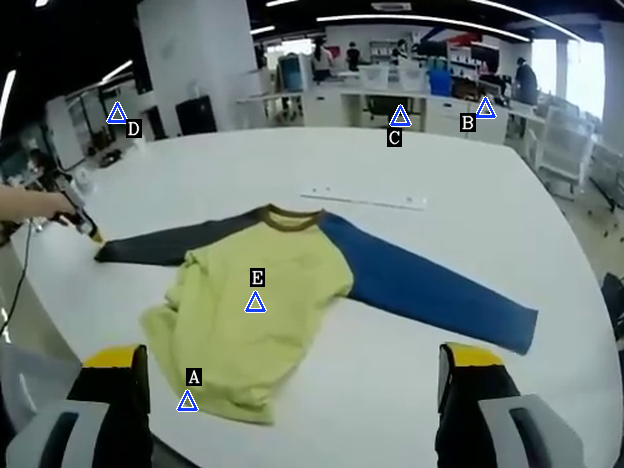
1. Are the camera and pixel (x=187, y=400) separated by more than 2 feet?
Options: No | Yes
No
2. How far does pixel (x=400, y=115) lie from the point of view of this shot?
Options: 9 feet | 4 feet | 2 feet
9 feet
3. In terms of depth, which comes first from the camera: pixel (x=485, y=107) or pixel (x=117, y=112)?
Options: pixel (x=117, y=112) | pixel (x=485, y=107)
pixel (x=485, y=107)
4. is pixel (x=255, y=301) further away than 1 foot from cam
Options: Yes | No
Yes
